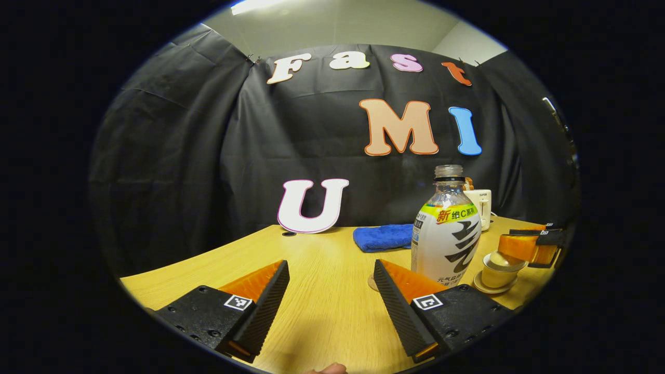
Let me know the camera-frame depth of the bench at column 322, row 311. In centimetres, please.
17.2 cm

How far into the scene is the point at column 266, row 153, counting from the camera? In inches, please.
29.9 in

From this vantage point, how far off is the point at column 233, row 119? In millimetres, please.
756 mm

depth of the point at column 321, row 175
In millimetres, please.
757 mm

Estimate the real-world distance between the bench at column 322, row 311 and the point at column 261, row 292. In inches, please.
5.9 in

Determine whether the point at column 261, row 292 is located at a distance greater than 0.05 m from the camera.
yes

